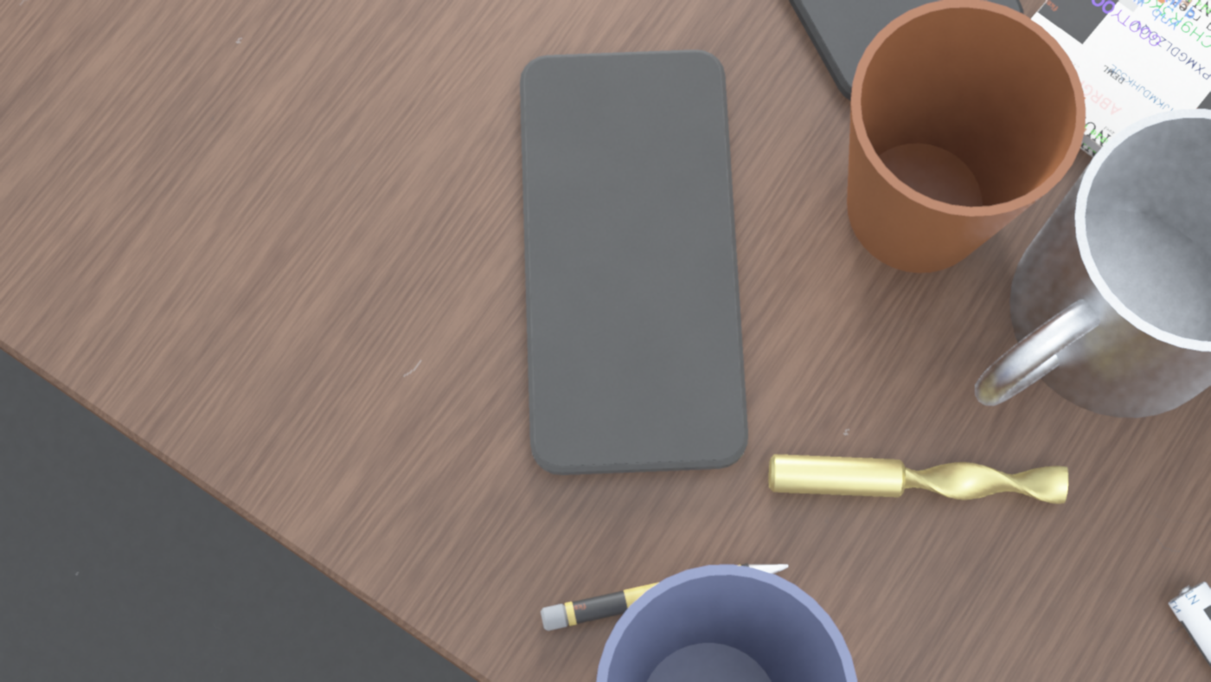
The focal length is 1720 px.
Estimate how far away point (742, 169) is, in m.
0.632
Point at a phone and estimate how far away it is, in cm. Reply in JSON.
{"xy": [631, 264], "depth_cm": 61.3}
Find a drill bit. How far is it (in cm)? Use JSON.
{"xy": [902, 478], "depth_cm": 58.8}
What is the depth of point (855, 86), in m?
0.542
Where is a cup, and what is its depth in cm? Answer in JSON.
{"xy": [957, 130], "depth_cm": 61.5}
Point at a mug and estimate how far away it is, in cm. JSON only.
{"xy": [1137, 264], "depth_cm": 61.8}
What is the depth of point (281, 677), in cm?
136.4
